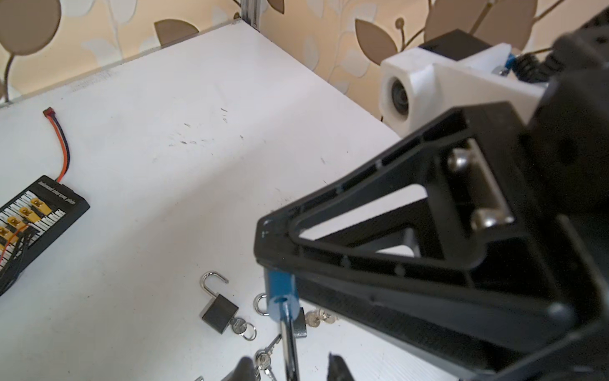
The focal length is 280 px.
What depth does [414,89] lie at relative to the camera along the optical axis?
0.450 feet

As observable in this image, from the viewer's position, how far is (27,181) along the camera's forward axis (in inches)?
13.95

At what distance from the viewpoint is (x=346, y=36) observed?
0.615 m

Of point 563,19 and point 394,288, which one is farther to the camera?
point 563,19

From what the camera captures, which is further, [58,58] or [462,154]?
[58,58]

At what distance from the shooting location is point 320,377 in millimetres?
297

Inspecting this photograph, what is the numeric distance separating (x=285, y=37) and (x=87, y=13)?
405 millimetres

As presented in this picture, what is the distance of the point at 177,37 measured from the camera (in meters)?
0.616

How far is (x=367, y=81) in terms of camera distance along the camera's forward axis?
634mm

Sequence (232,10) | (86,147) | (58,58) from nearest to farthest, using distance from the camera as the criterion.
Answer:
(86,147) < (58,58) < (232,10)

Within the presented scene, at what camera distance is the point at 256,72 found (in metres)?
0.582

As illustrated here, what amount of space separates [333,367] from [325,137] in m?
0.456

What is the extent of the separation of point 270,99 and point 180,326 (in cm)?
39.8

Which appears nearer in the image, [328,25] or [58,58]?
[58,58]

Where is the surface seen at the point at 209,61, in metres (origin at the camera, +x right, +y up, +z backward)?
(-0.193, 0.239, -0.573)

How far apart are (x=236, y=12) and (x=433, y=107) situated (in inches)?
27.94

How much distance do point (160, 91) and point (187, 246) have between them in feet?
0.961

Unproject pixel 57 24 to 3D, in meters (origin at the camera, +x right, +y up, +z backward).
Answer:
(-0.392, 0.244, -0.445)

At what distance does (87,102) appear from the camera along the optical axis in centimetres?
45.0

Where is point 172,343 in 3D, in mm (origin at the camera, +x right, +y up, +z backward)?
(-144, -156, -286)

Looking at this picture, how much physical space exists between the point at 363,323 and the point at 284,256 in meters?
0.038

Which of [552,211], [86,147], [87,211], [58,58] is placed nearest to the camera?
[552,211]

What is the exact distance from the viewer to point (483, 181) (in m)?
0.077
